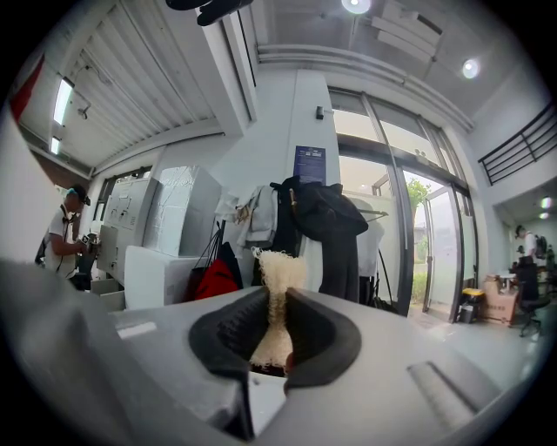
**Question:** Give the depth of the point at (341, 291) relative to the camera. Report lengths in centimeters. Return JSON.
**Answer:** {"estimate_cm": 57.4}

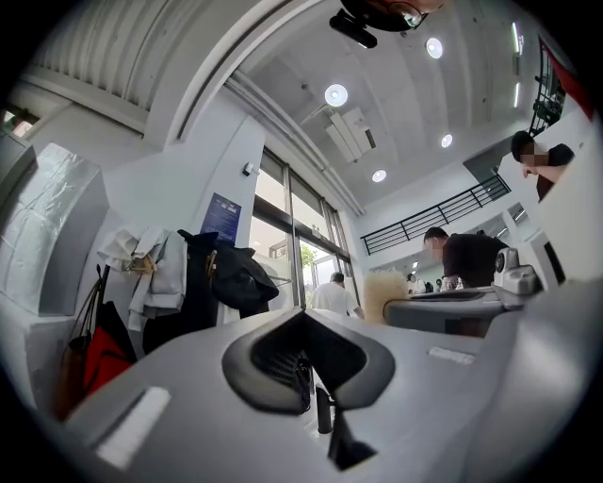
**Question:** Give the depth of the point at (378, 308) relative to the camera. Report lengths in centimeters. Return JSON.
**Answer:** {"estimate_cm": 12.3}

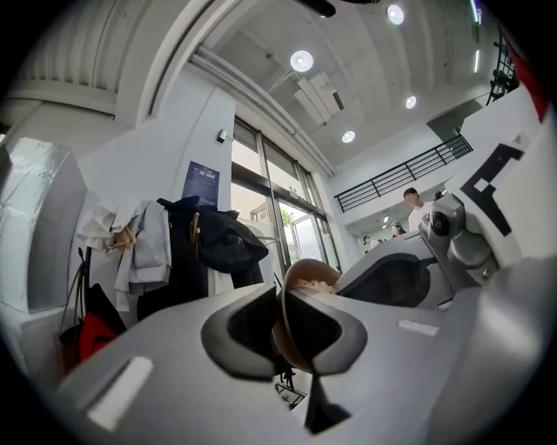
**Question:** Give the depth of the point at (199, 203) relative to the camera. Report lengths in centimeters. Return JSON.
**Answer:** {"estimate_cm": 97.0}

